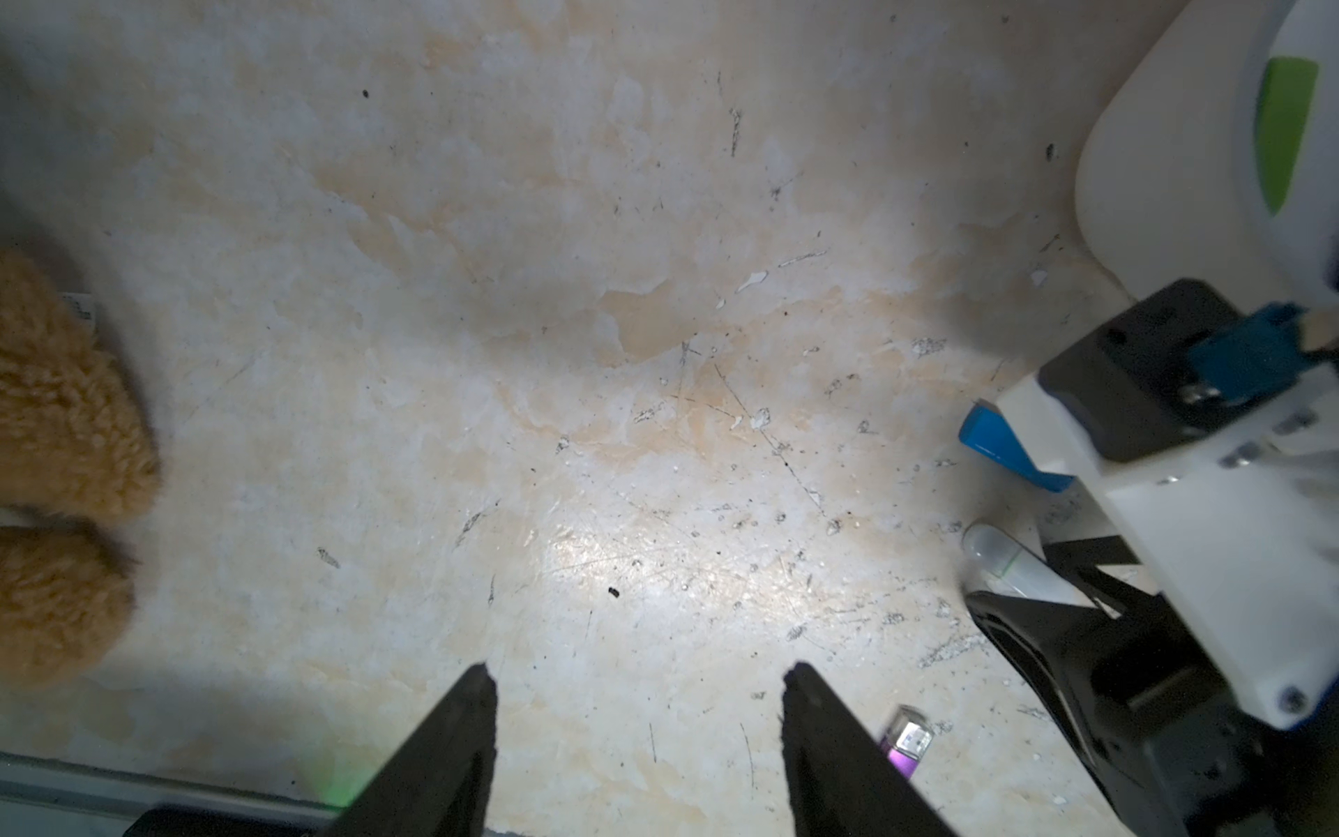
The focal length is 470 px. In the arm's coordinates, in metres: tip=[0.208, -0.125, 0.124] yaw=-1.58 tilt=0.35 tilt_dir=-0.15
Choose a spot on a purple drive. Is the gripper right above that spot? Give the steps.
Purple drive: pixel (905, 745)
Where the gripper would land: (645, 507)
Error right in the picture ≈ 0.122 m
Error up in the picture ≈ -0.110 m
Picture right, in the arm's axes = (cos(yaw), sin(yaw)) = (cos(-1.58), sin(-1.58)) = (-0.009, -1.000)
Picture up, in the arm's axes = (-sin(yaw), cos(yaw)) = (1.000, -0.009)
Move = error right × picture right + error up × picture up = 0.122 × (-0.009, -1.000) + (-0.110) × (1.000, -0.009) = (-0.111, -0.121) m
Target = tip + move = (0.208, -0.125) + (-0.111, -0.121) = (0.097, -0.246) m
Length of the move = √((-0.111)² + (-0.121)²) = 0.164 m
Lined up (within 0.02 m)? 0.164 ≥ 0.02, so no
